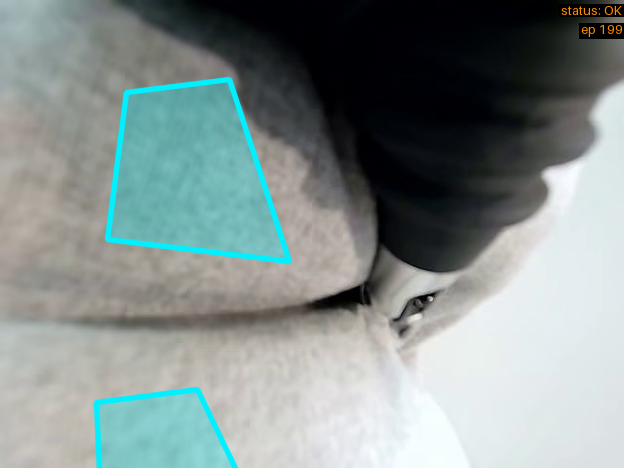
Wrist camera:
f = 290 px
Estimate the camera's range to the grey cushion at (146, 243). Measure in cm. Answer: ~5.7 cm
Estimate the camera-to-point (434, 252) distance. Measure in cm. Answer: ~7.5 cm
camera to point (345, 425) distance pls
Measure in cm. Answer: ~7.1 cm
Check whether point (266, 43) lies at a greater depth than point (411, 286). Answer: no
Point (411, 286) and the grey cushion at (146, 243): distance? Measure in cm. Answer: ~6.5 cm
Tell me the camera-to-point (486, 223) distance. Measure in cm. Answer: ~6.8 cm
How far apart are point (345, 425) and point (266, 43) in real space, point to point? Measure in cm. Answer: ~8.4 cm
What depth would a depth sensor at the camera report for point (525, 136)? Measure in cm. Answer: ~5.4 cm
